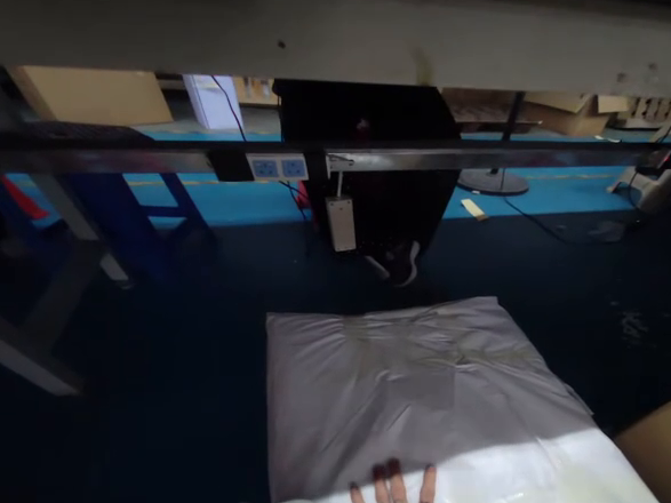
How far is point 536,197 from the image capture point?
1.68m

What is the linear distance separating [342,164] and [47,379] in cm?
72.7

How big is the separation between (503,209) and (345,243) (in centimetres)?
100.9

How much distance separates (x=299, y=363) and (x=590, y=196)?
6.054 ft

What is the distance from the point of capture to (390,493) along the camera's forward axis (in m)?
0.37

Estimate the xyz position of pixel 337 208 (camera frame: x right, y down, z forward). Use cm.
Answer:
(1.1, -11.3, 82.0)

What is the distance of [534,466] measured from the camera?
0.37 metres

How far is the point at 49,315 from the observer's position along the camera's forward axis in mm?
767

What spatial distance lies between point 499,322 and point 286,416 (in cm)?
46.1

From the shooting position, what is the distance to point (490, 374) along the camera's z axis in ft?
1.76

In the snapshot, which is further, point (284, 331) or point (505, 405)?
point (284, 331)

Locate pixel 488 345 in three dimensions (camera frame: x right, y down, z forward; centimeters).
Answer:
(28.3, 22.7, 60.0)

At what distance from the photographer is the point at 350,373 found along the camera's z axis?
0.56m

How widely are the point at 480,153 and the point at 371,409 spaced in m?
0.62

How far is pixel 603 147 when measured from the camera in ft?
2.47

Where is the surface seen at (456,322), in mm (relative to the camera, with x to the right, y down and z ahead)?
(240, 185, 669)

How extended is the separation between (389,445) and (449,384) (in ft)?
0.49

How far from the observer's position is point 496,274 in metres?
1.36

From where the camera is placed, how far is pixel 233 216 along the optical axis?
1.35 meters
